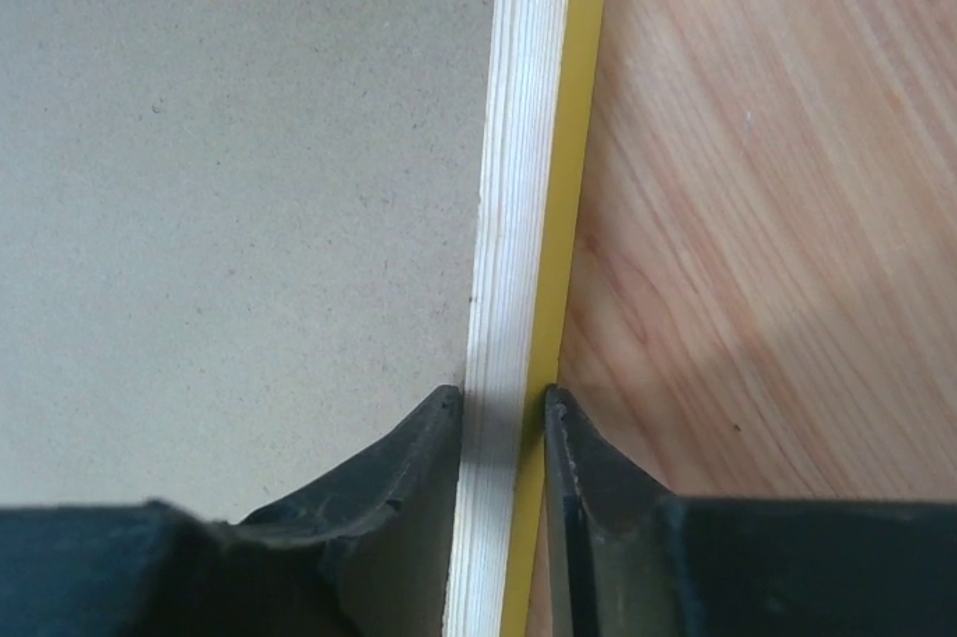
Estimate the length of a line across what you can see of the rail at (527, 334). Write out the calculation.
Physical span ≈ 2.0 cm
Opposite edges: (469, 329), (560, 337)
Apparent span = √((560 − 469)² + (337 − 329)²) = 91 px
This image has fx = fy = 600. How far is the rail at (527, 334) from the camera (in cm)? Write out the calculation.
Depth = focal length × physical span ÷ apparent span = 600 × 2.0 ÷ 91 = 13.2 cm
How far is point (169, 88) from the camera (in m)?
0.167
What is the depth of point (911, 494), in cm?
11.5
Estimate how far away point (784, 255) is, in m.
0.114
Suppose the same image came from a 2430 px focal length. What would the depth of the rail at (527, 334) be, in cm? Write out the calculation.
Depth = focal length × physical span ÷ apparent span = 2430 × 2.0 ÷ 91 = 53.4 cm
